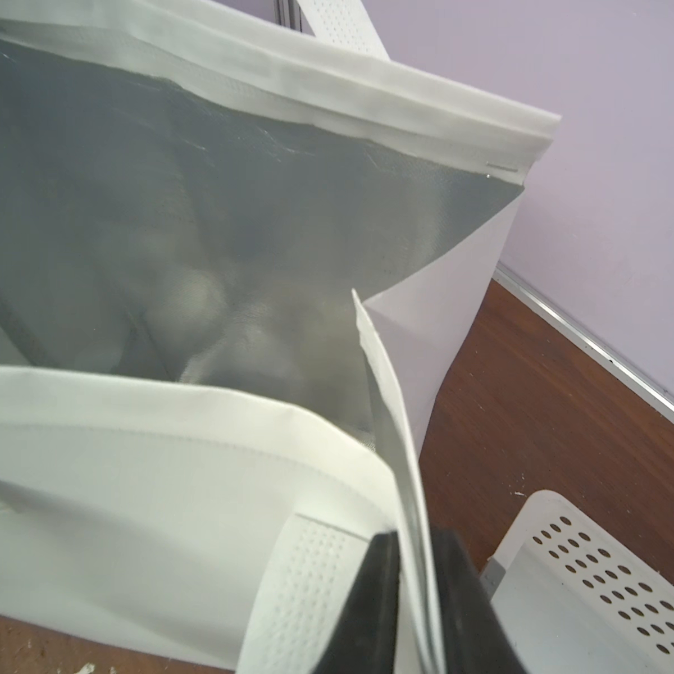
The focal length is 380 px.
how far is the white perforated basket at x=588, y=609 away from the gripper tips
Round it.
30 centimeters

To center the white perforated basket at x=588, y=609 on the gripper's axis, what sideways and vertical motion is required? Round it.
right by 15 centimeters; down by 23 centimeters

